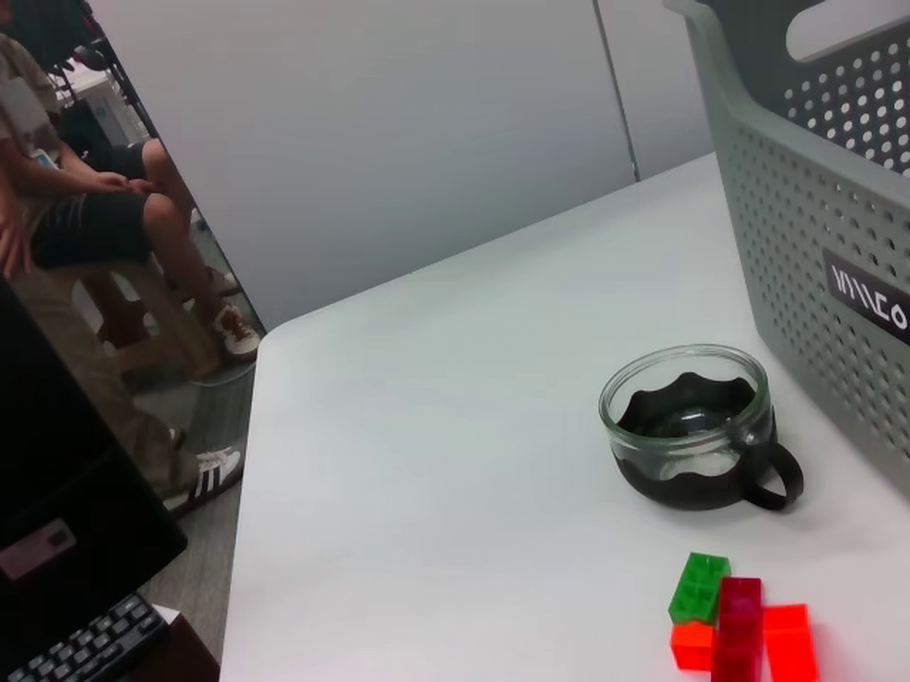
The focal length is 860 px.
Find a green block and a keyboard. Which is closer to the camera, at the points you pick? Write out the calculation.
Green block: at (697, 596), depth ≈ 34.8 cm
Keyboard: at (100, 650), depth ≈ 71.3 cm
Depths: 34.8 < 71.3
Closer: green block
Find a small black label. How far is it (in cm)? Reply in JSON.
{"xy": [879, 301], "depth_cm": 30.6}
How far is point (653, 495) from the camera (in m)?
0.405
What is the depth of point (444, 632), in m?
0.391
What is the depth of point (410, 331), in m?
0.642
